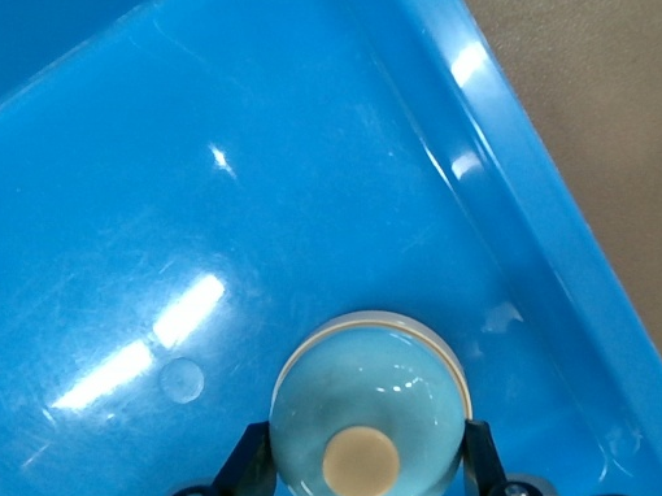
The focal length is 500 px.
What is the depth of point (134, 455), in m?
0.18
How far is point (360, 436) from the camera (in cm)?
12.4
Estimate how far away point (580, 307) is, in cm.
14.0
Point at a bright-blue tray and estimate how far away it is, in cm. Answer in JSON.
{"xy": [283, 135], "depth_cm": 16.3}
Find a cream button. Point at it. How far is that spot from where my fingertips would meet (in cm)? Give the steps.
Where the fingertips would meet: at (367, 444), depth ≈ 16.4 cm
Cream button: at (361, 460), depth ≈ 12.4 cm
Ahead = object depth - fingertip depth = 12.4 - 16.4 = -4.0 cm
Right of the fingertips ≈ 0.1 cm
Down from the fingertips ≈ -1.1 cm
Distance = sqrt(ahead^2 + right^2 + down^2) = sqrt((-4.0)^2 + 0.1^2 + (-1.1)^2) = 4.1 cm
